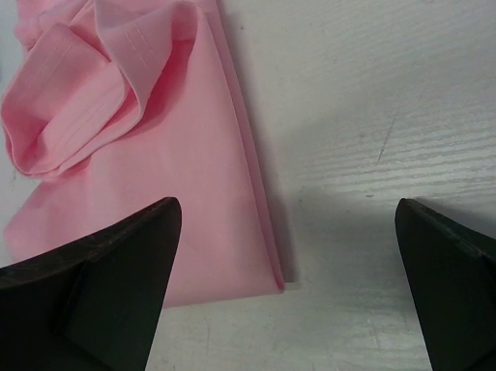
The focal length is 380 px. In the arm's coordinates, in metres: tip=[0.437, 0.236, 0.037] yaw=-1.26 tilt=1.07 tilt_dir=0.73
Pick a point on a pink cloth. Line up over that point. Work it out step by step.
Pink cloth: at (123, 108)
Spot straight below the gripper: (317, 198)
Error right in the picture ~ -0.131 m
Error up in the picture ~ 0.050 m
Picture right, in the arm's axes = (cos(yaw), sin(yaw)) = (cos(-1.26), sin(-1.26)) = (0.306, -0.952)
Picture up, in the arm's axes = (-sin(yaw), cos(yaw)) = (0.952, 0.306)
Move = error right * picture right + error up * picture up = -0.131 * (0.306, -0.952) + 0.050 * (0.952, 0.306) = (0.008, 0.140) m
Target = tip + move = (0.437, 0.236) + (0.008, 0.140) = (0.445, 0.376) m
Distance to move = sqrt(0.008**2 + 0.140**2) = 0.140 m
Lined up before moving (within 0.02 m)? 0.140 >= 0.02, so no
